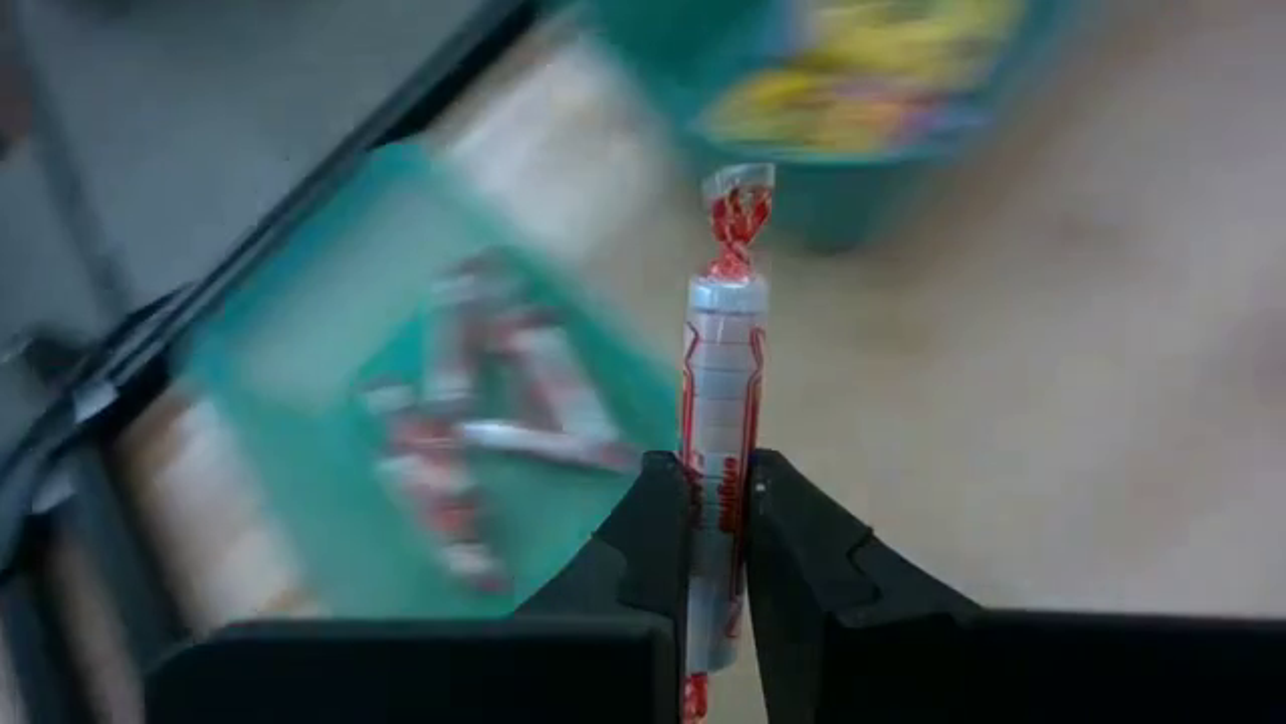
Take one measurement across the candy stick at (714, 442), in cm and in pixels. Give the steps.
Physical size ≈ 1.1 cm
Edge pixels: (681, 440), (753, 445)
Size in the image = sqrt((753 - 681)^2 + (445 - 440)^2) = 72 px
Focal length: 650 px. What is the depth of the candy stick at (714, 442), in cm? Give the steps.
Distance = focal length * physical size / size in the image = 650 * 1.1 / 72 = 9.9 cm
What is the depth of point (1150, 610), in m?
0.19
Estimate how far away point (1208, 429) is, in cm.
20.2
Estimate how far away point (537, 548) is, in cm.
24.8
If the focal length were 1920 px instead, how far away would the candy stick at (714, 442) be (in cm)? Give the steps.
Distance = focal length * physical size / size in the image = 1920 * 1.1 / 72 = 29.3 cm
